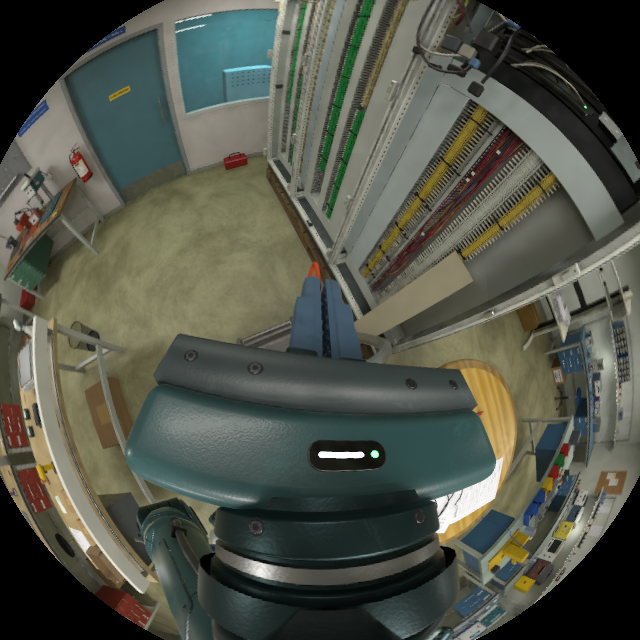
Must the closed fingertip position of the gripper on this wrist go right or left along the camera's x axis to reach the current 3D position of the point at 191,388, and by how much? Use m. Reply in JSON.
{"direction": "left", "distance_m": 0.035}

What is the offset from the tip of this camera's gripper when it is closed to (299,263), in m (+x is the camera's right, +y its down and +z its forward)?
(-0.183, -0.483, 1.711)

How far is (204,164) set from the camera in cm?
199.1

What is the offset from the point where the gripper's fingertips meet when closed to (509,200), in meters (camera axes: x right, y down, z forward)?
(0.603, -0.359, 0.263)

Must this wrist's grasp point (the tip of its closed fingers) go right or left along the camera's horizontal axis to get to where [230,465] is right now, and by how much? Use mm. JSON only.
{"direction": "left", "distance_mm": 19}

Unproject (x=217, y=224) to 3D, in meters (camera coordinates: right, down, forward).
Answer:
(-1.037, -0.966, 1.851)

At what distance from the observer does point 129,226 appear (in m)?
1.68

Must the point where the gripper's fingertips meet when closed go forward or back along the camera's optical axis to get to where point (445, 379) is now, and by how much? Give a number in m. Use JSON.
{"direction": "back", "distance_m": 0.081}

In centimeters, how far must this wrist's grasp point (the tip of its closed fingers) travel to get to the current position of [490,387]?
83.3

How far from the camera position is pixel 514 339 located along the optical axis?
7.047ft

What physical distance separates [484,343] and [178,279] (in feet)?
10.85

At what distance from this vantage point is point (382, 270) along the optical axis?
4.081 feet

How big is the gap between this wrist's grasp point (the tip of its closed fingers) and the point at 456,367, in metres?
0.66

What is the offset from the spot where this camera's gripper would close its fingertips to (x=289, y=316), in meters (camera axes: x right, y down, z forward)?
(-0.244, -0.007, 1.556)

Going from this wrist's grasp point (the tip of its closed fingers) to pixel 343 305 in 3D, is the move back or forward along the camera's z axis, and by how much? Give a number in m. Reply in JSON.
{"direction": "back", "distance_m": 0.031}

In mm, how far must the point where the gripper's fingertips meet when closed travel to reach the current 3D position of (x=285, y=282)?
1688

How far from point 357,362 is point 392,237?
1117 mm

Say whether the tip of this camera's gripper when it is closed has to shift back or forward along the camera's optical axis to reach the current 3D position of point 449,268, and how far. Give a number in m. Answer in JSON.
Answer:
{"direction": "forward", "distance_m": 0.600}

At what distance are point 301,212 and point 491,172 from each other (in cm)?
153.9

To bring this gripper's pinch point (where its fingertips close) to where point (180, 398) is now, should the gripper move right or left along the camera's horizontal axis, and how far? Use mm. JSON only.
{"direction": "left", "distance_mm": 35}
